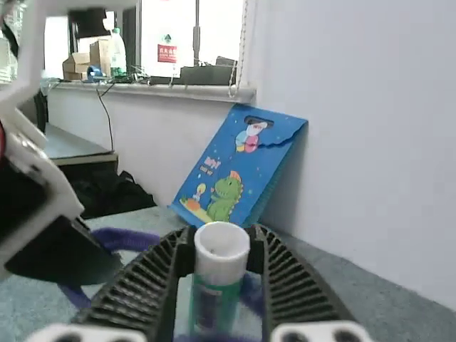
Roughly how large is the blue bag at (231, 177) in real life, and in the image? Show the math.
Real span ≈ 22.9 cm
Opposite edges: (211, 218), (265, 110)
Span in the image = sqrt((265 - 211)^2 + (218 - 110)^2) = 121 px
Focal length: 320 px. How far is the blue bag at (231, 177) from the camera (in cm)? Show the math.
Depth = focal length * real span / span in the image = 320 * 22.9 / 121 = 60.6 cm
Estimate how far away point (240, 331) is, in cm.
35.5
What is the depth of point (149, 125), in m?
0.992
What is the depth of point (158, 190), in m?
0.987
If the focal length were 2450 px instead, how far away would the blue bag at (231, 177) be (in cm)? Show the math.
Depth = focal length * real span / span in the image = 2450 * 22.9 / 121 = 463.7 cm
